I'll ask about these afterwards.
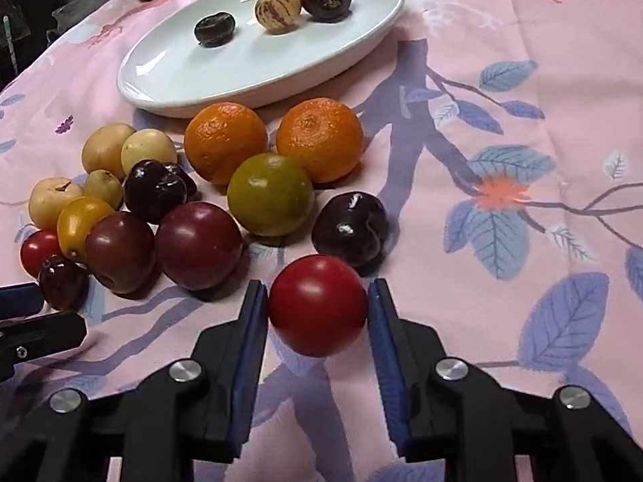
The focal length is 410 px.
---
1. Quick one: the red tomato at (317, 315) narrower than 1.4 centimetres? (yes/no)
No.
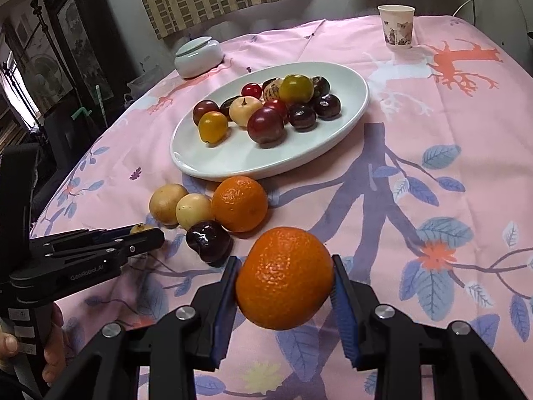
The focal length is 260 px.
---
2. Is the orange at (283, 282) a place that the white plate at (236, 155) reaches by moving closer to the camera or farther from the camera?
Closer.
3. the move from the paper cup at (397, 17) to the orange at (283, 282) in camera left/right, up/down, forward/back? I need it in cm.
Left 20.0 centimetres, down 35.4 centimetres, back 26.5 centimetres.
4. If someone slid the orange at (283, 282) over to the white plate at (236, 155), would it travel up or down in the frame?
Up.
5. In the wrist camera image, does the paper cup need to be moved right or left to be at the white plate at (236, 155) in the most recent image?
Left.
